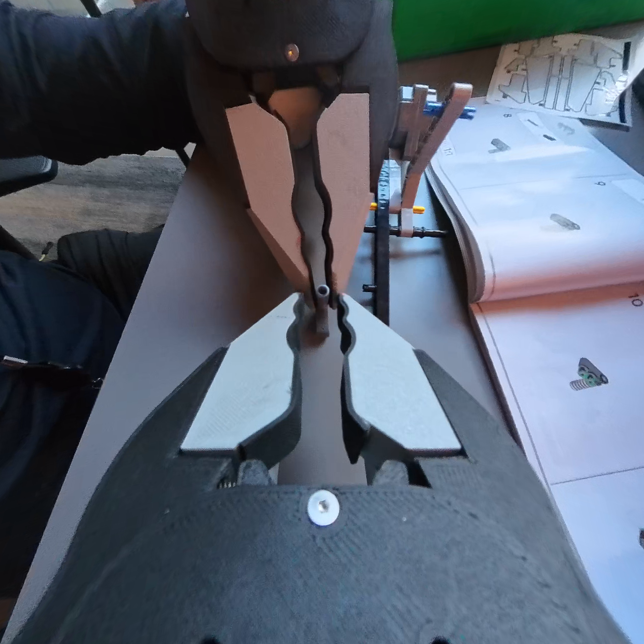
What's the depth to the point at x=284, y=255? About 141 millimetres
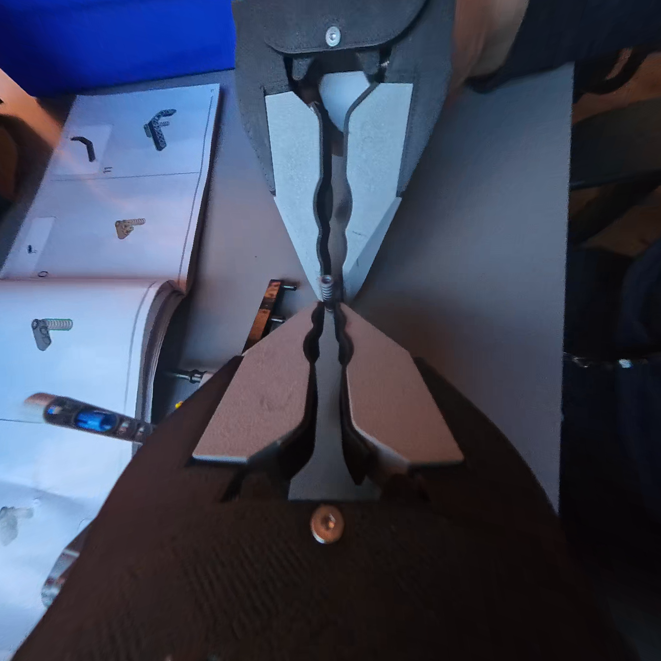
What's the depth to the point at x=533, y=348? About 157 millimetres
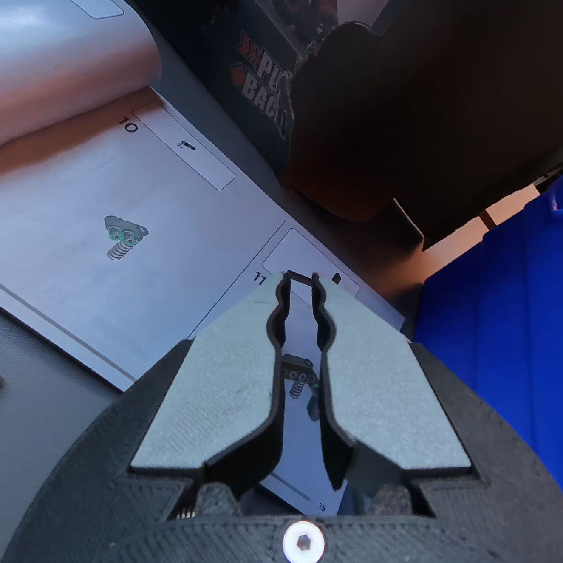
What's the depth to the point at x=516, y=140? About 175 millimetres
